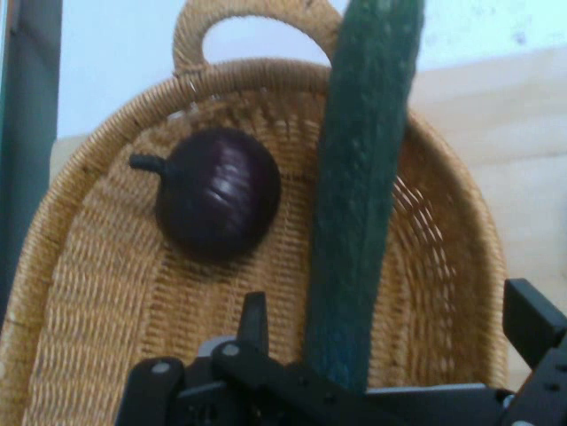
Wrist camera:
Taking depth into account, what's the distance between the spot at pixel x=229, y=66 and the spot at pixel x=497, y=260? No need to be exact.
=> 17 cm
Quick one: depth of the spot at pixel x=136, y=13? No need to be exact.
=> 43 cm
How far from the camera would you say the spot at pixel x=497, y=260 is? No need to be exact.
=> 25 cm
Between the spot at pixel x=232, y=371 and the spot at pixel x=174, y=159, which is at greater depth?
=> the spot at pixel x=174, y=159
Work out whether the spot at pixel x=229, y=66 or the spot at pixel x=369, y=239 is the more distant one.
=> the spot at pixel x=229, y=66
